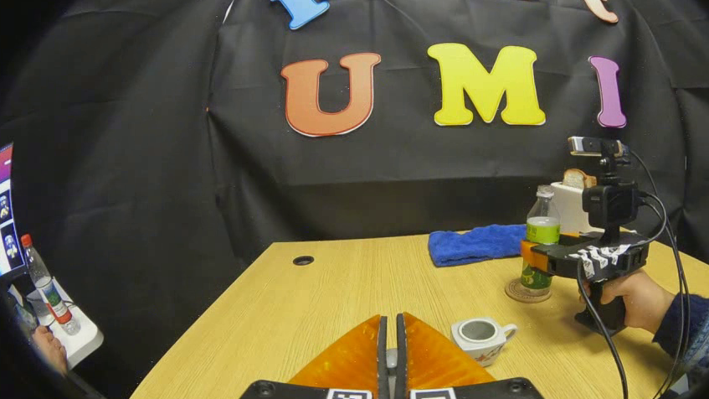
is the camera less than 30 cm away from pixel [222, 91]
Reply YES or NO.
NO

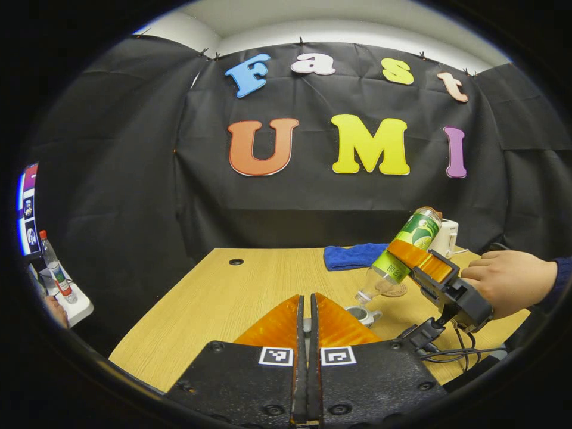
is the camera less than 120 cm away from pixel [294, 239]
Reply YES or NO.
YES

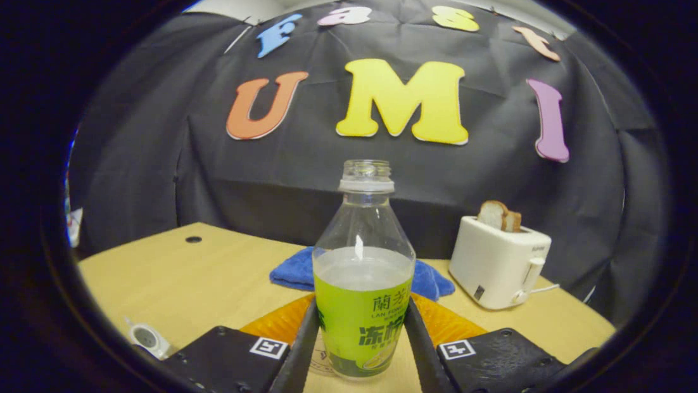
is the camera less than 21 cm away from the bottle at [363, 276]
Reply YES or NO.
YES

